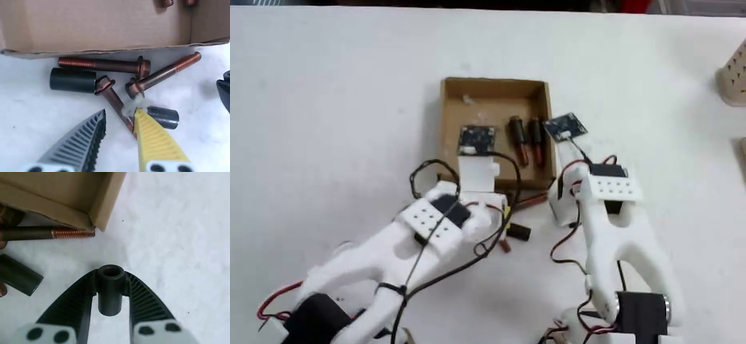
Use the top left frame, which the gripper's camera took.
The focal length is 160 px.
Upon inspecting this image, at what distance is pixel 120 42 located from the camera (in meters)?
0.158

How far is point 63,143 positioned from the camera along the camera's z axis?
9.3 cm

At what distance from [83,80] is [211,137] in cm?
15.7

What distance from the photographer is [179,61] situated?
0.526 ft

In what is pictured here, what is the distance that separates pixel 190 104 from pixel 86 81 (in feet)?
0.380

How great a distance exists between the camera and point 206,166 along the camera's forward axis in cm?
18.6

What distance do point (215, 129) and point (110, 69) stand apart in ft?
0.456

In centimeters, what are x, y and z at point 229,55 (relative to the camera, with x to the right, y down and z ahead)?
(12.8, -3.5, 18.1)

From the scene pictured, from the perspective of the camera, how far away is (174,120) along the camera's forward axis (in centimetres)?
15.4

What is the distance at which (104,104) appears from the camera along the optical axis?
6.36 inches

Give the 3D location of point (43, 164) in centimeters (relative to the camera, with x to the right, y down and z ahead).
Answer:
(-3.4, 3.7, 7.6)

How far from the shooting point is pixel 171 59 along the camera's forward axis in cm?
16.9

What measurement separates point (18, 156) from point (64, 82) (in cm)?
8.5

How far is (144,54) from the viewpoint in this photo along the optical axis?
0.538 feet

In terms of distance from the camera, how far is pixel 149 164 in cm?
7.8

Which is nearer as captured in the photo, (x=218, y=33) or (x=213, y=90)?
(x=218, y=33)

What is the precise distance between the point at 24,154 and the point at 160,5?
0.195 meters

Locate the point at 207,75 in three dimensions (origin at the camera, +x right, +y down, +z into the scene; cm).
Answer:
(10.1, -1.3, 17.8)

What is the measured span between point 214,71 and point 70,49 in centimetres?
15.4
